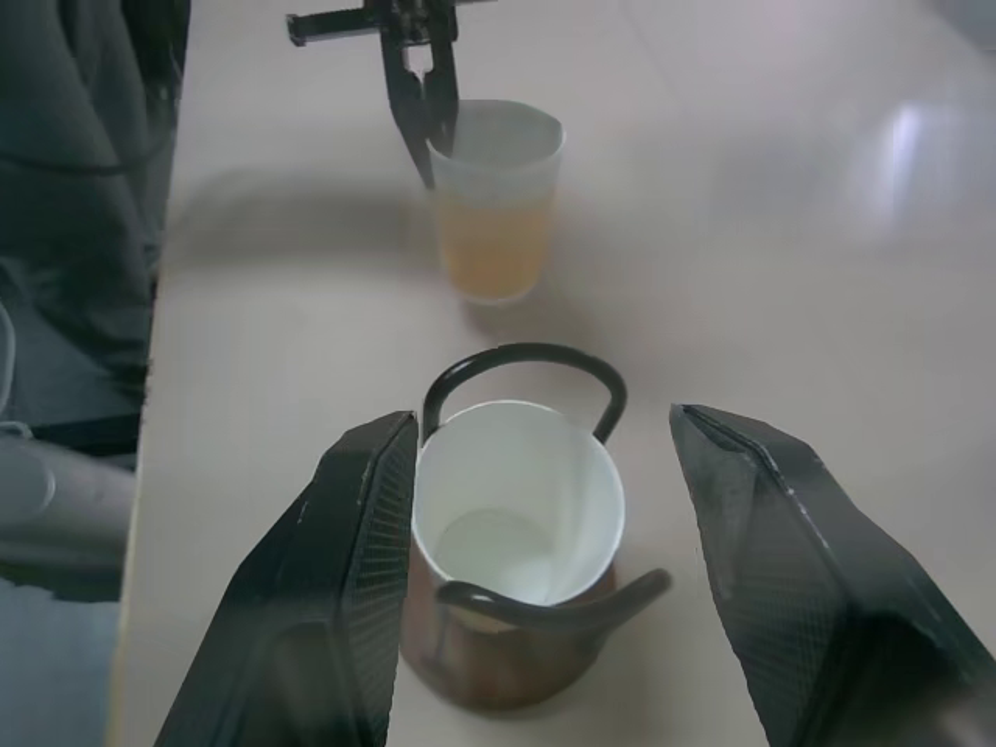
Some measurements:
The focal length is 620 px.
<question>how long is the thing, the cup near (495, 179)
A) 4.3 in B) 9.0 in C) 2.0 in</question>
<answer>A) 4.3 in</answer>
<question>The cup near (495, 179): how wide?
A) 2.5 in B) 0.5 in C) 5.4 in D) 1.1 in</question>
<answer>A) 2.5 in</answer>
